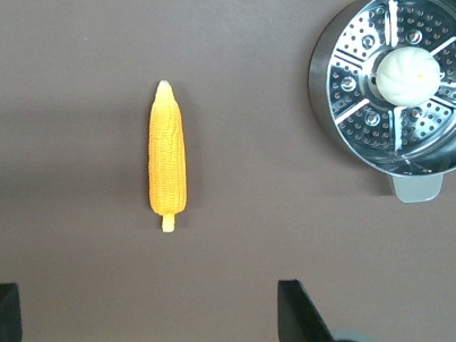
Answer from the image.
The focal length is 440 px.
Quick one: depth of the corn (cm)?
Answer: 57.7 cm
